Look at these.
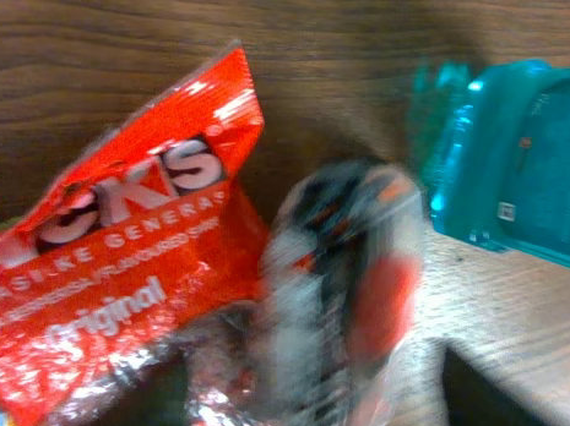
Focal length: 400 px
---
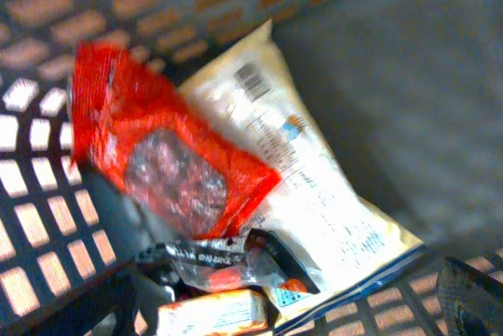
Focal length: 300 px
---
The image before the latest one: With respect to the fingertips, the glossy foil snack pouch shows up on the left side of the frame.
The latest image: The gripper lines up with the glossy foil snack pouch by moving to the left.
